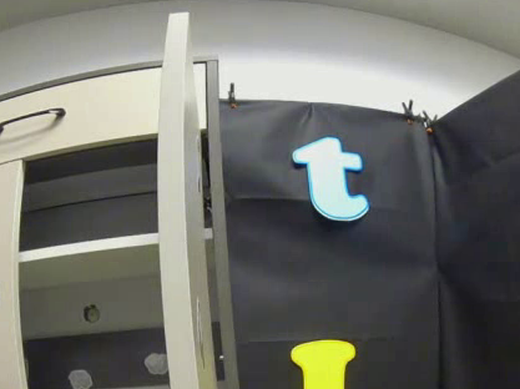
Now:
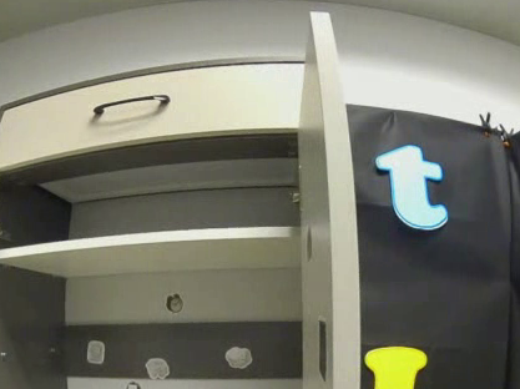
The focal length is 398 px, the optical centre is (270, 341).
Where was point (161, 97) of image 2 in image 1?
[57, 110]
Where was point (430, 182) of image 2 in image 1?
[350, 173]
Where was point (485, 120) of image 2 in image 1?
[408, 107]
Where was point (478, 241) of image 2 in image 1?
[401, 228]
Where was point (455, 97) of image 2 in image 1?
[378, 86]
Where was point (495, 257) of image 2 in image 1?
[420, 243]
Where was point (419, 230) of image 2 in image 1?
[339, 221]
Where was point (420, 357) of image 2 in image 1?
[348, 348]
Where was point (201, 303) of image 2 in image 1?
[117, 312]
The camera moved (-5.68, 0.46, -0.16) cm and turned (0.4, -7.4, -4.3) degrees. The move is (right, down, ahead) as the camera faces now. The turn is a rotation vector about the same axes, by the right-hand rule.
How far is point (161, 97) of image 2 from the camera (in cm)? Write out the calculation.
Same point in image 1: (57, 110)
Lens distortion: too large to triangulate
Estimated depth: about 40.6 cm
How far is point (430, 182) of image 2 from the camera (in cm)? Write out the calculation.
Same point in image 1: (350, 173)
Lens distortion: too large to triangulate
Estimated depth: about 88.7 cm
